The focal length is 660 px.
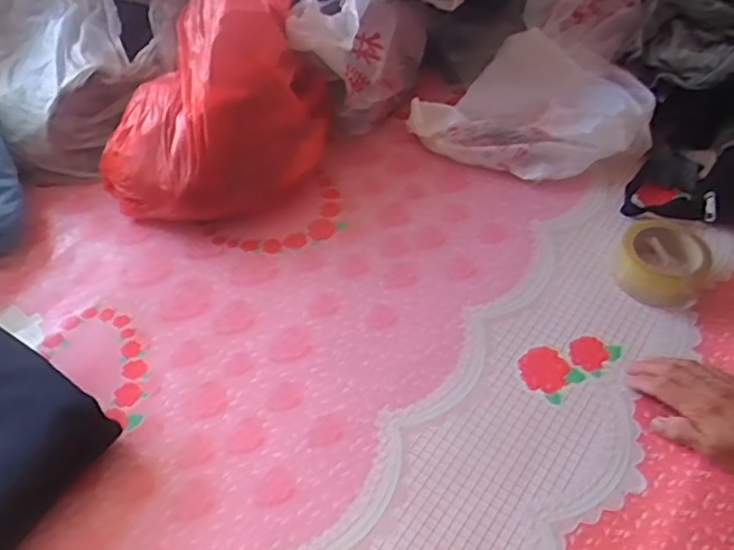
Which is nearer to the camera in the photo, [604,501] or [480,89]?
[604,501]

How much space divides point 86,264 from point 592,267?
2.025 ft

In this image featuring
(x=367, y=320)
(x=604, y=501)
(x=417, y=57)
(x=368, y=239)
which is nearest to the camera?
(x=604, y=501)

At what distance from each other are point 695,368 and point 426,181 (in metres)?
0.419

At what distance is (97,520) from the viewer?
0.600 meters

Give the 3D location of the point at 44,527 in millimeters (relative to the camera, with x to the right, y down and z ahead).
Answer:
(-292, 229, 597)

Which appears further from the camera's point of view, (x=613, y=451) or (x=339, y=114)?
(x=339, y=114)

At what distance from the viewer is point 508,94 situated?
36.17 inches

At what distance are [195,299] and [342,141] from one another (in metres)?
0.323

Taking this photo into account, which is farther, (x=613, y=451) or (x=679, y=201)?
(x=679, y=201)

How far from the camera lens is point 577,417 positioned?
0.669m

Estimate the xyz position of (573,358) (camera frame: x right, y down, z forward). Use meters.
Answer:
(0.224, 0.090, 0.715)

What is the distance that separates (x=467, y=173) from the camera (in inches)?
35.82

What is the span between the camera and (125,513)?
0.604m

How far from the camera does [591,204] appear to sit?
2.833 feet

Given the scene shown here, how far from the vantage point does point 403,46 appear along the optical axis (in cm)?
100.4

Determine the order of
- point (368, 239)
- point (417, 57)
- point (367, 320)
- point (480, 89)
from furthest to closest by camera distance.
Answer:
point (417, 57) > point (480, 89) > point (368, 239) > point (367, 320)

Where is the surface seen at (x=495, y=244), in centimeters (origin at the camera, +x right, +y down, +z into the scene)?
(16.2, -3.9, 83.4)

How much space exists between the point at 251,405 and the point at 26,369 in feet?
0.712

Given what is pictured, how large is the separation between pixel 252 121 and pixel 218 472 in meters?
0.414

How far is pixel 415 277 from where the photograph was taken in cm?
79.7

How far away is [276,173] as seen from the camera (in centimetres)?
83.8

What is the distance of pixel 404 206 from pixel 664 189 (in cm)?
34.8
